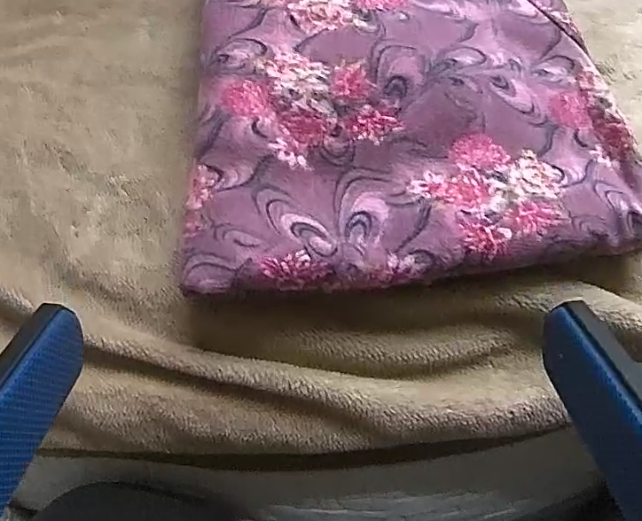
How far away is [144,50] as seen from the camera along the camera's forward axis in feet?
0.972

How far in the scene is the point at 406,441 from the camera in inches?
9.24

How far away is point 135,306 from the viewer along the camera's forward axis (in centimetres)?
23.8

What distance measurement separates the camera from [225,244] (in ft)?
0.721

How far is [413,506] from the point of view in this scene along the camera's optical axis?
26.6 centimetres

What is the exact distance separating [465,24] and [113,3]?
0.228 metres

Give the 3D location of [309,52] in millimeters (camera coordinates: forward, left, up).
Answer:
(250, 5, 100)

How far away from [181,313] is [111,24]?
0.198 m

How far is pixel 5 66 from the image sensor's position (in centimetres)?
28.2

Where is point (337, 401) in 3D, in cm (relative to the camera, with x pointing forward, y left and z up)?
(23.0, -0.7, -6.1)

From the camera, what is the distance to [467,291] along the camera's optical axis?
0.796 feet

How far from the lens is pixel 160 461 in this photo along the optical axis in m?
0.241

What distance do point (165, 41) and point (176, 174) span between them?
0.320 feet

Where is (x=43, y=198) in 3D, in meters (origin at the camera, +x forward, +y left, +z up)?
(0.253, 0.142, 0.027)

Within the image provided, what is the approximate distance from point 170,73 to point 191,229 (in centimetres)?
11.7

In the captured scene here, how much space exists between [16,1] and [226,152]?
0.230 metres

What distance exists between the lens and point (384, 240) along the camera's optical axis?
22.5cm
